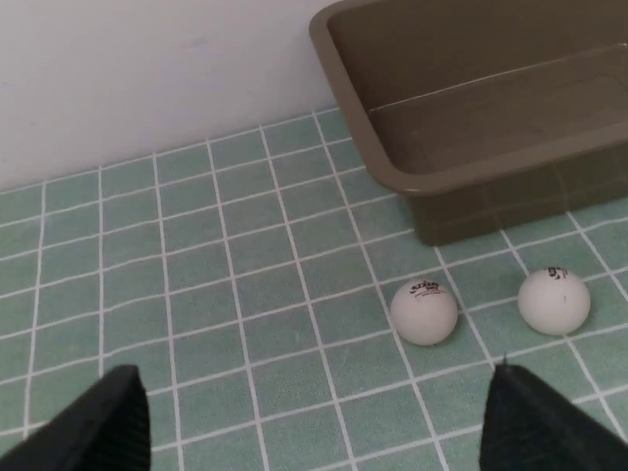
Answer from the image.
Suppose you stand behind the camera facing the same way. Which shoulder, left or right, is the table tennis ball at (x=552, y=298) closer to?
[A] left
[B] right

[B]

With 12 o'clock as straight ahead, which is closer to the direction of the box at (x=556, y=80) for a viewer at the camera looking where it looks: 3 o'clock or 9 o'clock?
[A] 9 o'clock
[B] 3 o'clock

[B]

